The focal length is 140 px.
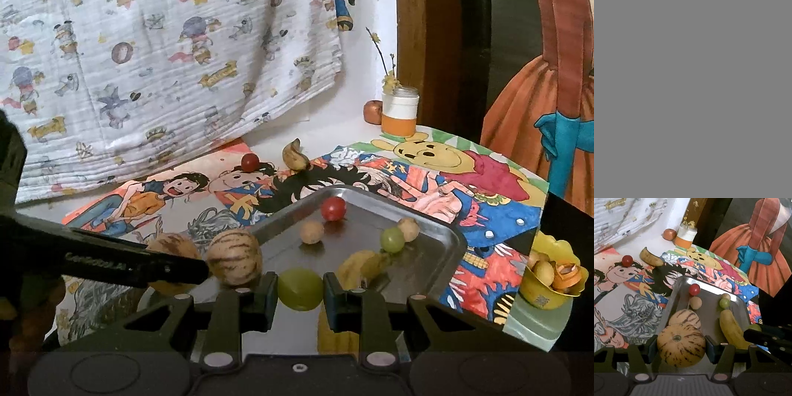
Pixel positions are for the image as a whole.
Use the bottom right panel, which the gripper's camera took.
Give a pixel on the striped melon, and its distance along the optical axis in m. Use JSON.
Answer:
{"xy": [681, 346], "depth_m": 0.117}

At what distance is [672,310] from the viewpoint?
0.808ft

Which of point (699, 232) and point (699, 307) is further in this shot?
point (699, 232)

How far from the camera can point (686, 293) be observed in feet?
1.05

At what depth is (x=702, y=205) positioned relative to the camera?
0.55 m

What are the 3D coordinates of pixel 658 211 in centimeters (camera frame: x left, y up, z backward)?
(12.4, 33.4, -43.1)

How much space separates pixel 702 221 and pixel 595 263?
628 mm

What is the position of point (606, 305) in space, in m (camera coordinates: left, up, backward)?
(0.143, -0.012, -0.189)

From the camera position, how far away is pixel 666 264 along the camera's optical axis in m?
0.41

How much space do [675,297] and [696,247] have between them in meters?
0.46

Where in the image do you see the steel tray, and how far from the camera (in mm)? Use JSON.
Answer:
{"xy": [741, 303], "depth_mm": 368}

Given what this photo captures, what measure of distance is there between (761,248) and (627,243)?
0.77 metres

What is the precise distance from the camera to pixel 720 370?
64 mm

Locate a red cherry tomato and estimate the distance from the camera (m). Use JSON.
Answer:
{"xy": [627, 261], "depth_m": 0.303}

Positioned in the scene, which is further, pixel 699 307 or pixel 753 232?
pixel 753 232

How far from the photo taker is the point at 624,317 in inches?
7.69

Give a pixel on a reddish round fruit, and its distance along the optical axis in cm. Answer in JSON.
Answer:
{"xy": [669, 234], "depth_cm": 58.2}

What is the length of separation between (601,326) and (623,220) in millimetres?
309

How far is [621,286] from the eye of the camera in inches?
9.30

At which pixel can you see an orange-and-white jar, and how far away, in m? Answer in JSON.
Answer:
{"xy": [685, 236], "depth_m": 0.546}

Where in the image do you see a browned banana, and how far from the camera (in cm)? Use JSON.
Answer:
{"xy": [651, 258], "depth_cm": 34.9}

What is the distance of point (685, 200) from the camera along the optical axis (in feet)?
1.80
